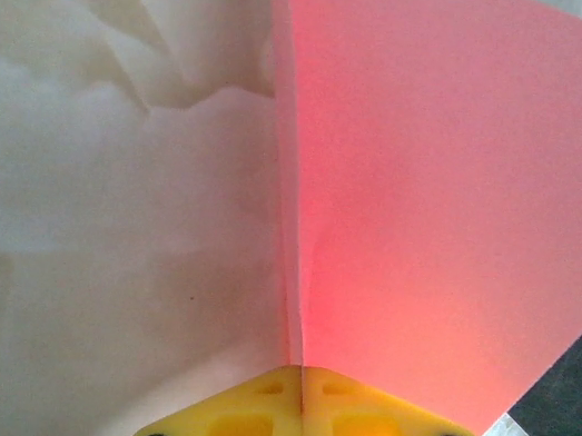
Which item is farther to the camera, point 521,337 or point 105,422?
point 521,337

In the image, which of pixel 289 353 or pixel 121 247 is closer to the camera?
pixel 121 247

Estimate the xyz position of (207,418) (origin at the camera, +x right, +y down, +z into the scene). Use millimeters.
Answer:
(-13, 32, 69)

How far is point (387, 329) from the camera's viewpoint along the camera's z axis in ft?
0.390

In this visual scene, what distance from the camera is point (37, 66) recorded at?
0.224 feet

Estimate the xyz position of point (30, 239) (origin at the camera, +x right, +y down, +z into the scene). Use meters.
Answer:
(-0.043, 0.004, 0.073)

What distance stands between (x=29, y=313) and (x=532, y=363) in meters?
0.117

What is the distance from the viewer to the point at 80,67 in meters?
0.072

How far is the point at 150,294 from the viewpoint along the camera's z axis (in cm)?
8.9

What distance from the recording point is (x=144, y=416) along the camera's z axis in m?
0.094

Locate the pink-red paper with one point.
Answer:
(451, 192)

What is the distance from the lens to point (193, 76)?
8.5 centimetres

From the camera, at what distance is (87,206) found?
0.077 meters

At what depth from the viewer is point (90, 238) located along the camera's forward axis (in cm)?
7.9

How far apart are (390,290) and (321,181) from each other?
0.118 ft

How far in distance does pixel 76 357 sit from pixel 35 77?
0.050 m

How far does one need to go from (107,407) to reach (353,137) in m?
0.081

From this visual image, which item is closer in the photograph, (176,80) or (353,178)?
(176,80)
